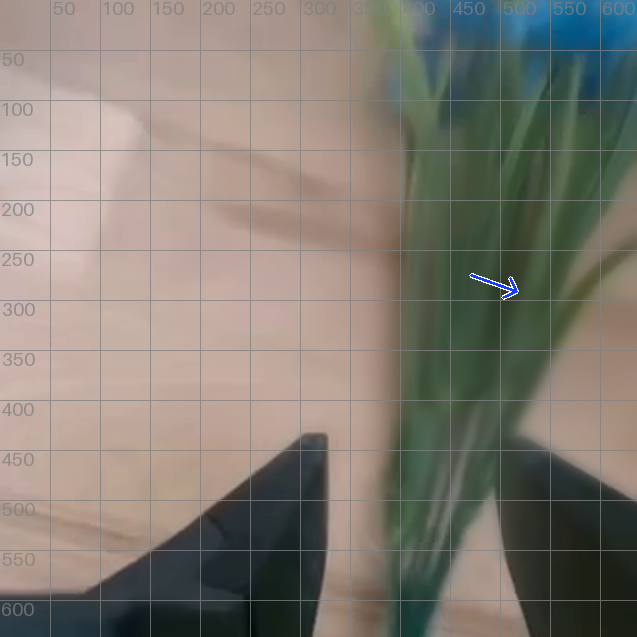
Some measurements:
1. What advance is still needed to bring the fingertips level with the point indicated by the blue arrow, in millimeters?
61 mm
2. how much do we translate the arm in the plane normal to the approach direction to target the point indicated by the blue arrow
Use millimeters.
Right by 30 mm and up by 12 mm
